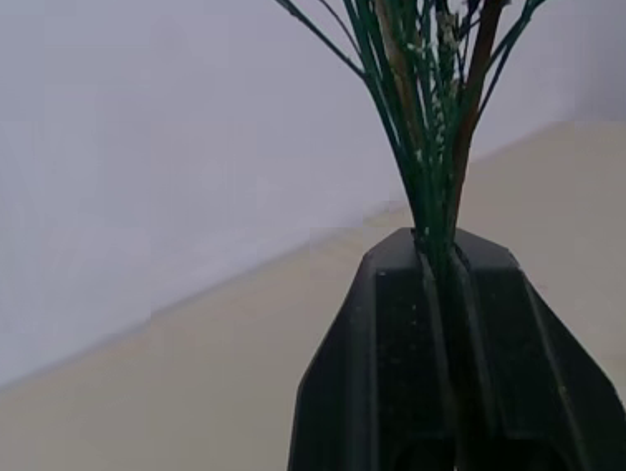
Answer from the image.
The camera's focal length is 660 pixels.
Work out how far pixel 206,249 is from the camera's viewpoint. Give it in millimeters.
Estimated at 650 mm.
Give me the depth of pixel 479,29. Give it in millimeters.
Maybe 89 mm.
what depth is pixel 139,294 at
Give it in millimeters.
I'd estimate 625 mm.
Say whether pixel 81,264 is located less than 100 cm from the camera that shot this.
Yep.
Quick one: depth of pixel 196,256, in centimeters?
Around 64.5 cm.
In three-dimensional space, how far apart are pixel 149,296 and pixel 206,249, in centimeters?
roughly 6.8 cm
